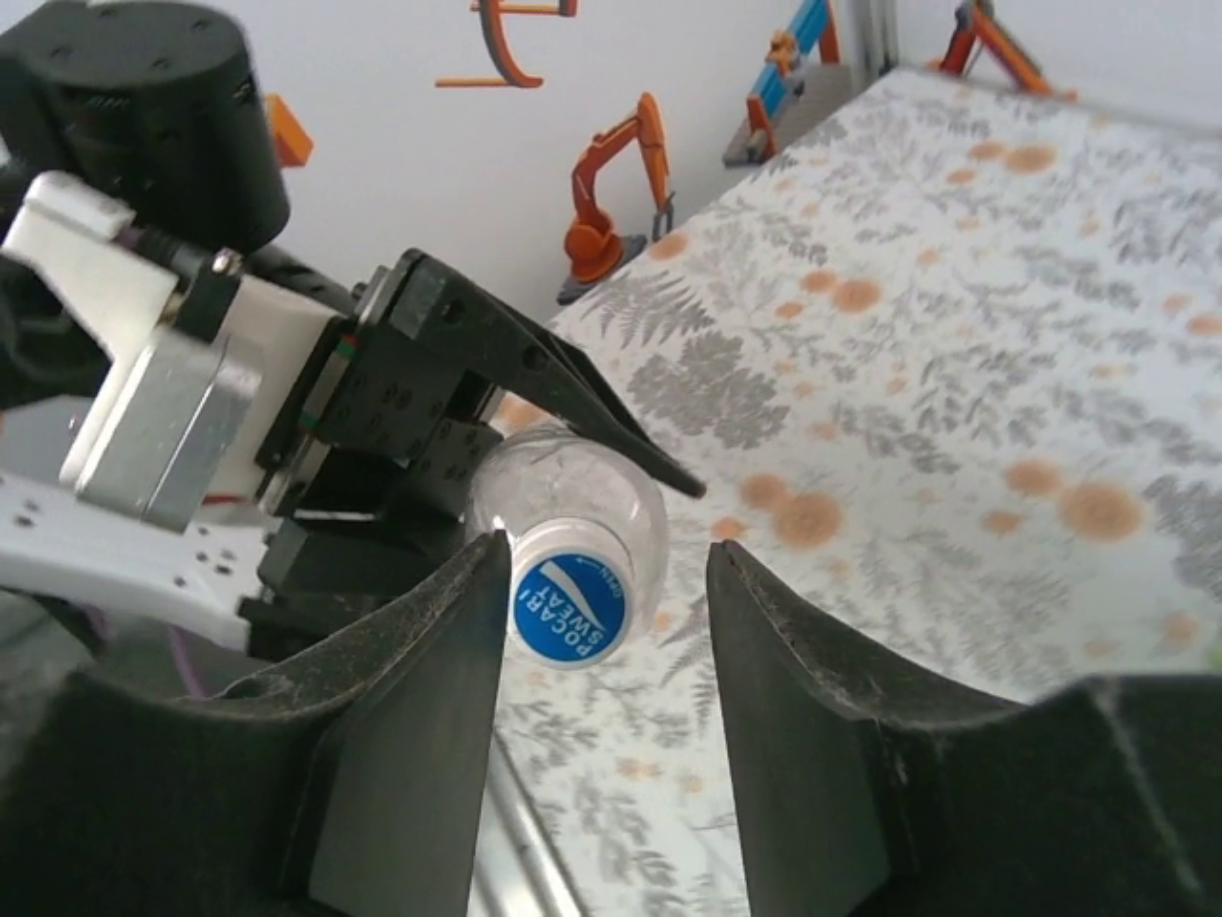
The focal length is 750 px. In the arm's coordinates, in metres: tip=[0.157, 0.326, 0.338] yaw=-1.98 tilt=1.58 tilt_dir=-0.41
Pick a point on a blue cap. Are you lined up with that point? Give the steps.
Blue cap: at (568, 595)
Spot straight below the gripper: (634, 591)
Offset right in the picture ≈ -0.014 m
Offset up in the picture ≈ 0.000 m
Picture right, in the arm's axes = (cos(yaw), sin(yaw)) = (cos(-1.98), sin(-1.98)) = (-0.398, -0.917)
Picture up, in the arm's axes = (-sin(yaw), cos(yaw)) = (0.917, -0.398)
Move = offset right * picture right + offset up * picture up = -0.014 * (-0.398, -0.917) + 0.000 * (0.917, -0.398) = (0.006, 0.013) m
Target = tip + move = (0.157, 0.326) + (0.006, 0.013) = (0.163, 0.339) m
Distance to move = sqrt(0.006^2 + 0.013^2) = 0.014 m
Lined up (within 0.02 m)? 0.014 < 0.02, so yes
